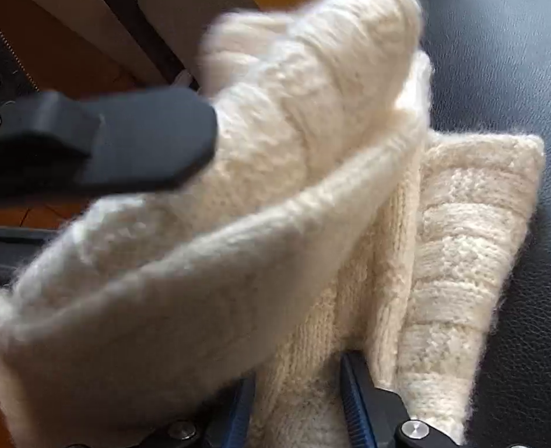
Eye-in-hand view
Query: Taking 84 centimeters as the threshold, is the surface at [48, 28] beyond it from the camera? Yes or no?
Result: Yes
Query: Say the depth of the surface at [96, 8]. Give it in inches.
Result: It's 45.9 inches away.
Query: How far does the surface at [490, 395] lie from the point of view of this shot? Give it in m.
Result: I'd estimate 0.106 meters.
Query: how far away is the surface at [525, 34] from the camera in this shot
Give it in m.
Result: That's 0.191 meters.
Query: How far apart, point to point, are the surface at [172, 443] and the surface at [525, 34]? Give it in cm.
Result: Somewhere around 30.8 centimeters.
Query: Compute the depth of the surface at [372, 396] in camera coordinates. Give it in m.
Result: Around 0.085 meters.
